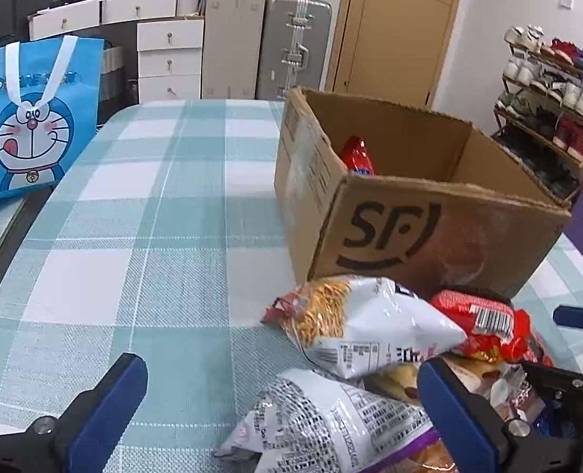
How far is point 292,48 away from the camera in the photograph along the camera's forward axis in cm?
199.9

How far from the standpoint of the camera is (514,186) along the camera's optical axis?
30.7 cm

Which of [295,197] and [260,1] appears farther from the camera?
[260,1]

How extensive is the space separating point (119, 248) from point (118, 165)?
190 mm

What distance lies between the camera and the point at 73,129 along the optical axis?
1.751ft

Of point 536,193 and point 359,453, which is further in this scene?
point 536,193

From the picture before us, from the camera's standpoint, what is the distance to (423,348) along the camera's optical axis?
17.5cm

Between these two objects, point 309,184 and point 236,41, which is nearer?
point 309,184

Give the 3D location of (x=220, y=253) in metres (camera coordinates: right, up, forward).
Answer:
(-0.068, -0.016, 0.310)

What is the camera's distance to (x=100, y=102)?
1.895 m

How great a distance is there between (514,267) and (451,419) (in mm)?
257

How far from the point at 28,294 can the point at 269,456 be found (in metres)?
0.264

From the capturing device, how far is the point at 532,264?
0.885 ft

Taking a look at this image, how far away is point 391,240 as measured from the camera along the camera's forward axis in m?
0.222

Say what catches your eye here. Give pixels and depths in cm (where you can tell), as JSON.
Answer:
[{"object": "blue Doraemon bag", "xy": [27, 118], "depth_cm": 43.7}, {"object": "shoe rack", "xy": [554, 108]}, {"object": "red packet", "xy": [356, 155], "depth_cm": 25.7}, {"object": "open SF cardboard box", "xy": [427, 196], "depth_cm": 19.8}]

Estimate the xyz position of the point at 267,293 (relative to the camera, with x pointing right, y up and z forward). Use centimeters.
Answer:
(-2.1, -4.9, 28.0)

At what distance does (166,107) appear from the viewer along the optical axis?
0.636 m

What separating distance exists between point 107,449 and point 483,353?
0.756 ft
